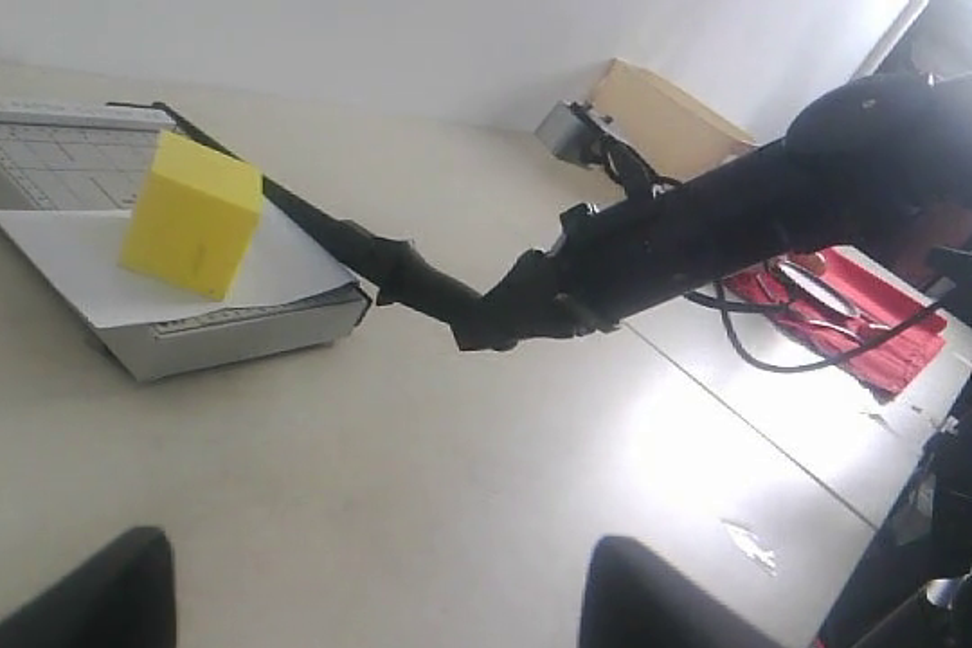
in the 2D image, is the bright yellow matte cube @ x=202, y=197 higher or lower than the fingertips higher
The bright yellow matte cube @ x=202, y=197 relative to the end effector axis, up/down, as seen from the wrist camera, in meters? up 0.007 m
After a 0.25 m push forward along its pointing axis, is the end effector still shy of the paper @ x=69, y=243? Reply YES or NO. YES
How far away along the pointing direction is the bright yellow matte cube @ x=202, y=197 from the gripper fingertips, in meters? 0.357 m
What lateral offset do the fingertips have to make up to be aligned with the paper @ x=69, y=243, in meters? left 0.163 m
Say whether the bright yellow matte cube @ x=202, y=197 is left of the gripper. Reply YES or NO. YES
